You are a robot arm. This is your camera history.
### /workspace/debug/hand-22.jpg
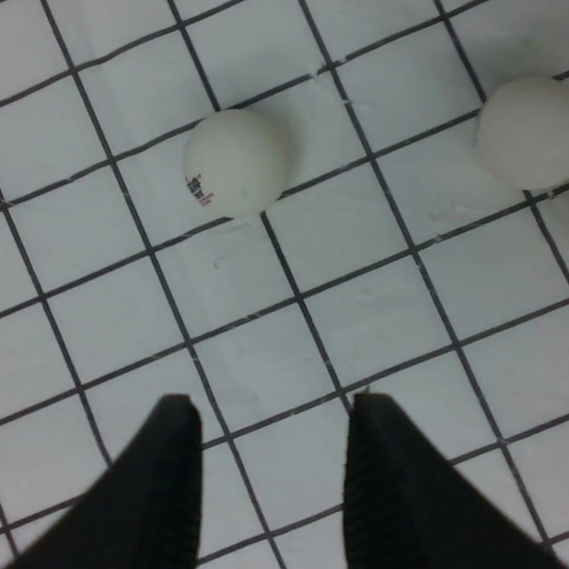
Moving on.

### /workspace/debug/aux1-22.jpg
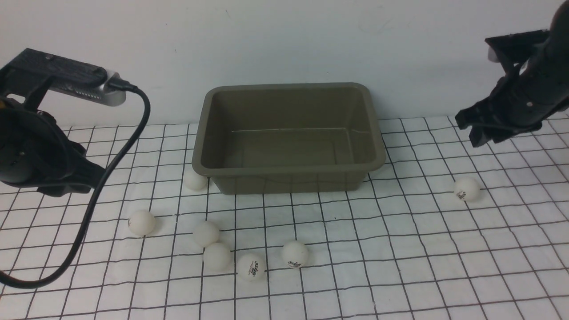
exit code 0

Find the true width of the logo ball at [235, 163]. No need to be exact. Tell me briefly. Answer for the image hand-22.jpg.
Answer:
To fit around the logo ball at [235, 163], the fingers should spread 4 cm.
